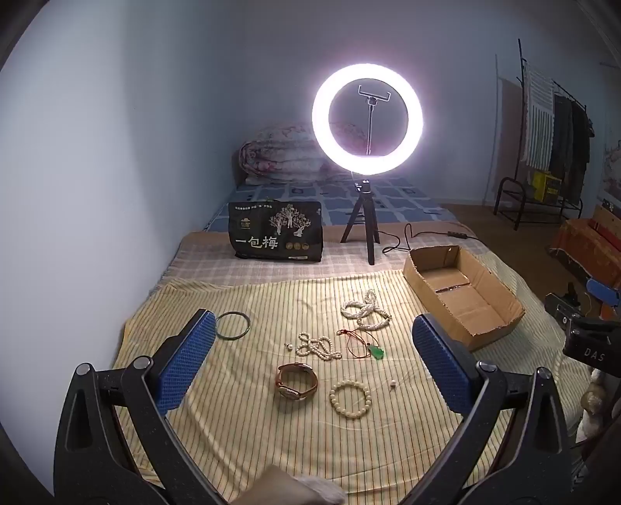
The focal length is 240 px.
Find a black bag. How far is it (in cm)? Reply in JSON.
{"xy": [264, 230], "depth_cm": 57.7}
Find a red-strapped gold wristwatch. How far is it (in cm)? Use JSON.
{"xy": [285, 391], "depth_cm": 28.4}
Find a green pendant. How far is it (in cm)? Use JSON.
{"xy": [376, 351], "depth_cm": 35.4}
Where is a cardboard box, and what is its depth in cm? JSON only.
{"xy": [473, 305], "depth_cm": 41.2}
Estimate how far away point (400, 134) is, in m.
0.491
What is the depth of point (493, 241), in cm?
131.1
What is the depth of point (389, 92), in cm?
41.7
